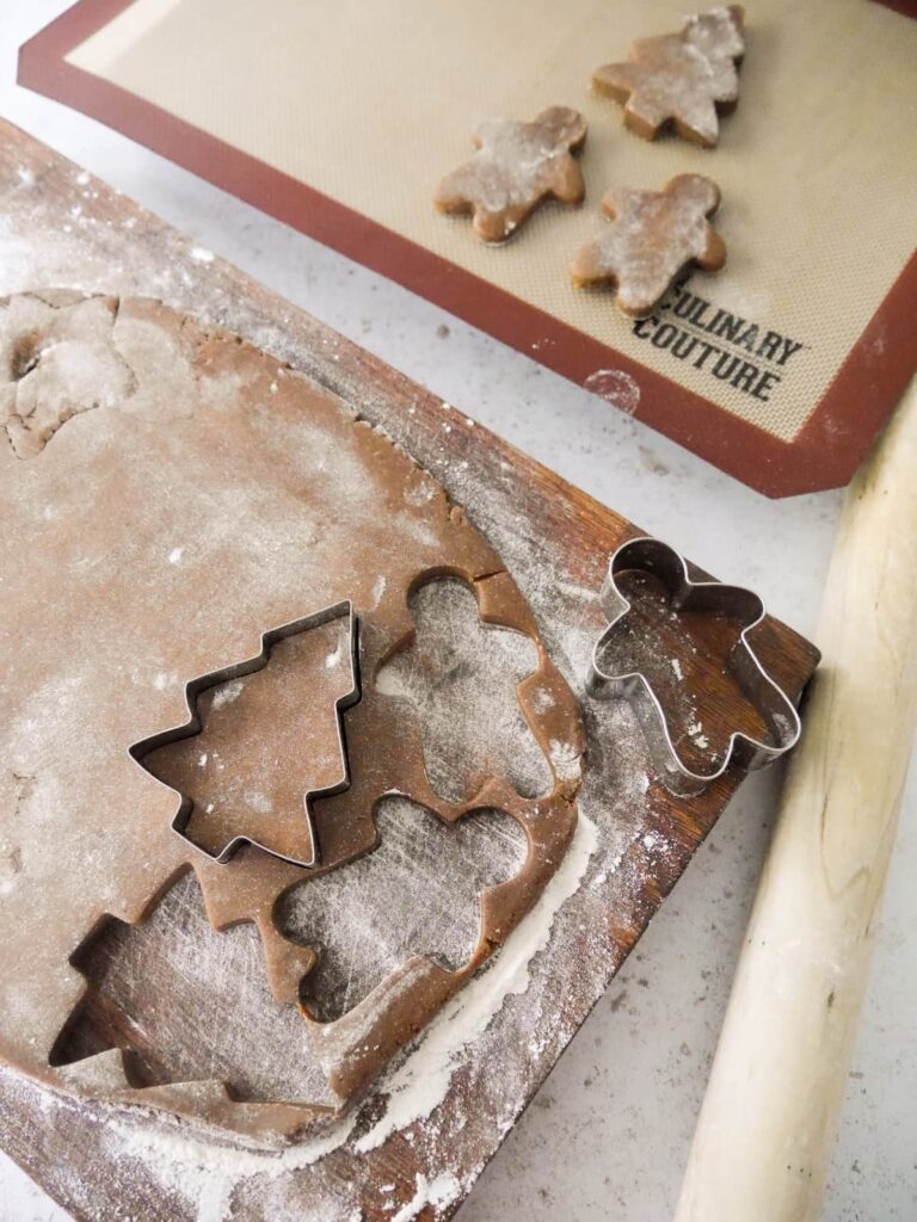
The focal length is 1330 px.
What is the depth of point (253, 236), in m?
0.561
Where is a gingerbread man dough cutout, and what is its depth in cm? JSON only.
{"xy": [652, 241], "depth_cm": 48.6}
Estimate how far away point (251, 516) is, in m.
0.443
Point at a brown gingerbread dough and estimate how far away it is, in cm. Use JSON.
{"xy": [516, 171], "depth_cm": 50.3}
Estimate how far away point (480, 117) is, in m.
0.530
